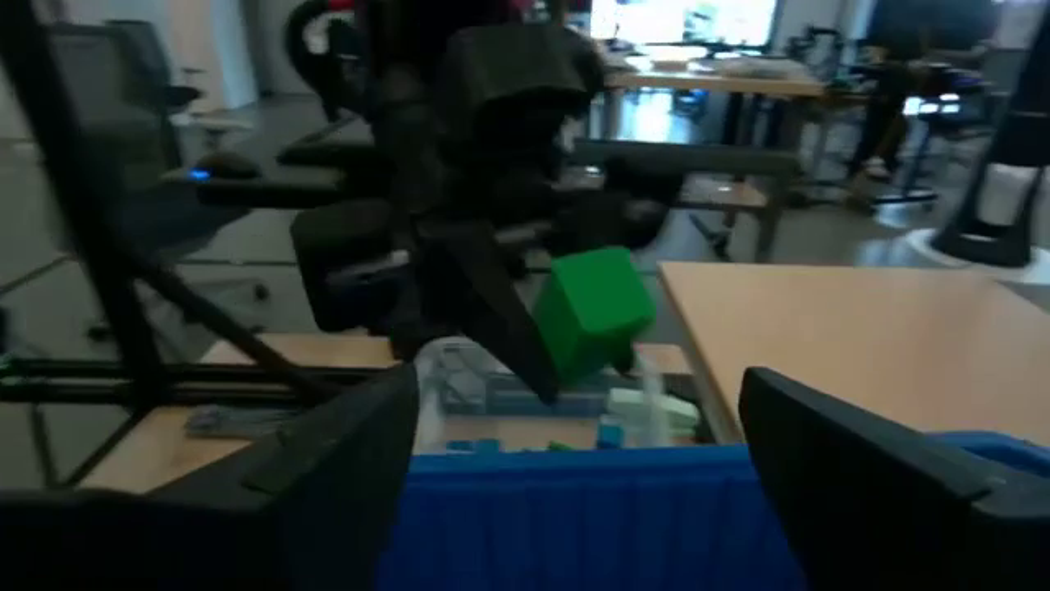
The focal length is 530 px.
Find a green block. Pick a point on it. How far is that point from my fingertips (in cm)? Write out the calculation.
Where the fingertips would meet: pixel (583, 387), depth: about 10.9 cm
Green block: pixel (593, 311), depth: about 18.4 cm
Forward = object depth - fingertip depth = 18.4 - 10.9 = 7.5 cm
Right of the fingertips: about 1.1 cm
Down from the fingertips: about -1.4 cm
Total distance = sqrt(forward^2 + right^2 + down^2) = sqrt(7.5^2 + 1.1^2 + (-1.4)^2) = 7.7 cm
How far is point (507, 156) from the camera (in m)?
0.236
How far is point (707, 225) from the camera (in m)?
3.290
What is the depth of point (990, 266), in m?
1.360
